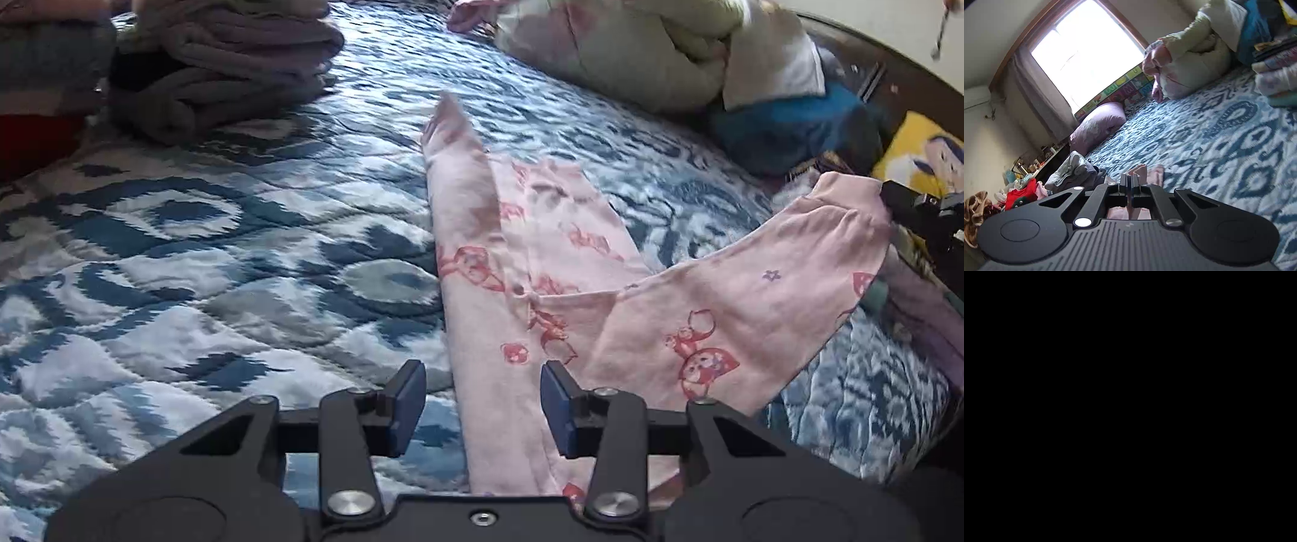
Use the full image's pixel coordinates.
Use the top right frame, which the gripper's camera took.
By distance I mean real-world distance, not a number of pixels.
Q: What's the length of the vector from the spot at 1013,115 to the spot at 1141,31?
A: Approx. 7.4 feet.
Q: Estimate the distance from the camera to the spot at 1172,105.
A: Approx. 3.1 feet.
Q: Is the lilac pillow at 1099,127 at a shallower depth than the spot at 1023,80? True or false?
A: True.
Q: Compare the depth of the spot at 1011,201 and the spot at 1091,27. Which is farther?
A: The spot at 1091,27.
Q: Report the point-to-point distance between the lilac pillow at 1099,127 and the spot at 1030,118.
A: Approx. 4.4 feet.
Q: How far is the spot at 1141,31 from where the picture was taken?
A: Approx. 4.9 feet.
